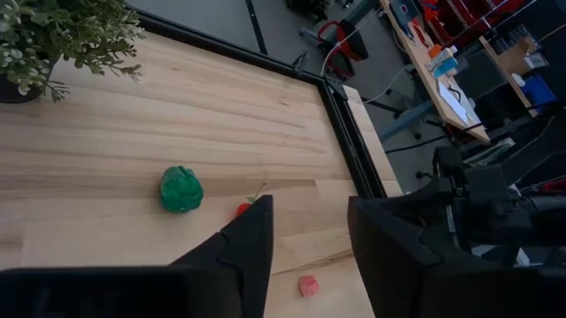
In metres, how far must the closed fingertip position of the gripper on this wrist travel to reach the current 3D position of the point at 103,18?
0.229

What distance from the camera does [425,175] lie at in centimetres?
302.2

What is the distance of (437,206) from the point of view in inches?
14.02

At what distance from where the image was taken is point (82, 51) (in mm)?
214

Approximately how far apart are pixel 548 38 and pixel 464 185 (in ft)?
14.666

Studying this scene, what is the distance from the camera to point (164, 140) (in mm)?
371

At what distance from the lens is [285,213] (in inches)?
17.44

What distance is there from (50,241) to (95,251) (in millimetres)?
37

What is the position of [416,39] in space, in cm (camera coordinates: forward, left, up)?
(199.7, -92.2, 85.9)

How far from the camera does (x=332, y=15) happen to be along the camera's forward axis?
3184 millimetres

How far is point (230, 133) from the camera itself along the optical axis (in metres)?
0.447

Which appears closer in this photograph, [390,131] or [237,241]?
[237,241]

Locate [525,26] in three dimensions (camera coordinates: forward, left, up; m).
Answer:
(3.539, -3.006, 1.681)

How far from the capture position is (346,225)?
20.53 inches

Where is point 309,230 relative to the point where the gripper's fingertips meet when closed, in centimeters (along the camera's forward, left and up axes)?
(34.9, -3.0, -9.2)

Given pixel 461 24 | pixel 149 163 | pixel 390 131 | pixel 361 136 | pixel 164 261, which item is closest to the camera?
pixel 164 261

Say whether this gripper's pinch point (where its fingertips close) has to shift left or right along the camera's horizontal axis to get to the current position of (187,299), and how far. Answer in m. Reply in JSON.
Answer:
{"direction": "left", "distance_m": 0.022}

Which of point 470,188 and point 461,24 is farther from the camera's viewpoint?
point 461,24

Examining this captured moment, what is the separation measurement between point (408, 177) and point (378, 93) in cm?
99.5

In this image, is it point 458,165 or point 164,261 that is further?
point 458,165

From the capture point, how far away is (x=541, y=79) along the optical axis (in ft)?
11.116

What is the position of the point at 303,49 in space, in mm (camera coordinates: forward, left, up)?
(2657, -177, 1047)

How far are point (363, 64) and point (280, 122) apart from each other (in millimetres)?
3051

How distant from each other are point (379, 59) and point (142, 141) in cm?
381.3

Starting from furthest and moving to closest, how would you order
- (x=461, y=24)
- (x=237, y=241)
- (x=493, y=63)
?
(x=461, y=24) > (x=493, y=63) > (x=237, y=241)

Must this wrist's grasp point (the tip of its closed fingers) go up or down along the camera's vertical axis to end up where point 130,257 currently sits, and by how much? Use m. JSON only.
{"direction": "down", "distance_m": 0.078}

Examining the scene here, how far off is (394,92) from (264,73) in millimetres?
3295
